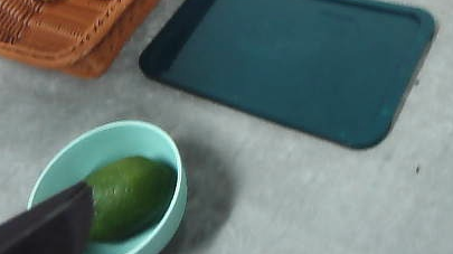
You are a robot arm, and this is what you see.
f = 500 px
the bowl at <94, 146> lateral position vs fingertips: 151 mm to the left
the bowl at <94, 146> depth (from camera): 417 mm
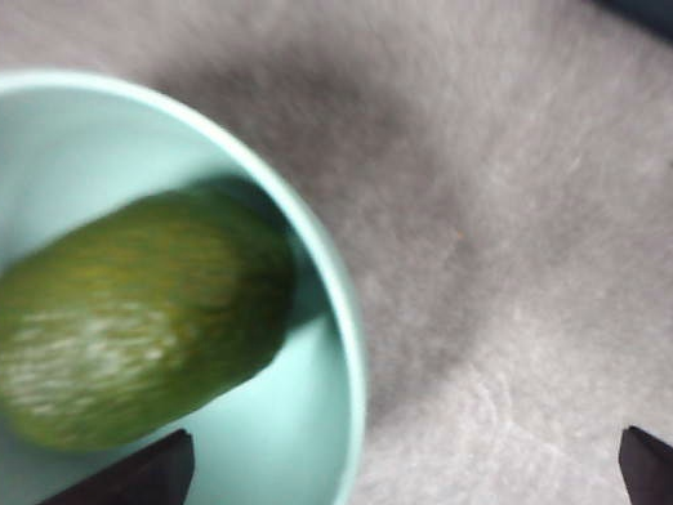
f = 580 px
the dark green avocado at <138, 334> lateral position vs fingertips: 56 mm to the left
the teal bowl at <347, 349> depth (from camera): 112 mm
